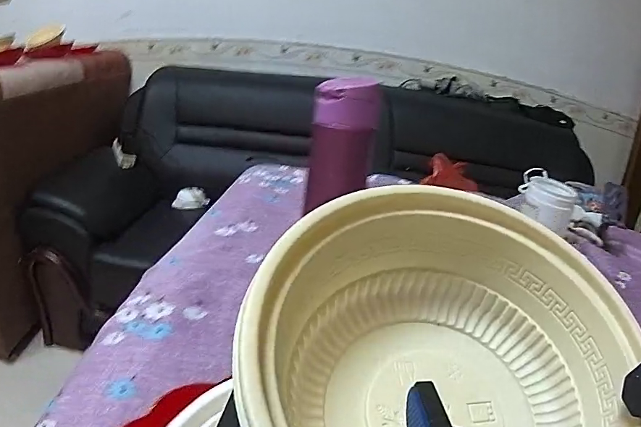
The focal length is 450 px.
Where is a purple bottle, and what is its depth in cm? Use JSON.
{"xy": [348, 105], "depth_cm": 39.8}
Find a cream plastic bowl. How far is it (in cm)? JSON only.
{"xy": [392, 288], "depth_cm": 17.5}
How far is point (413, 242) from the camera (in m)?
0.174
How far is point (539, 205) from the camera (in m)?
0.633
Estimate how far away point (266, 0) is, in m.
1.566
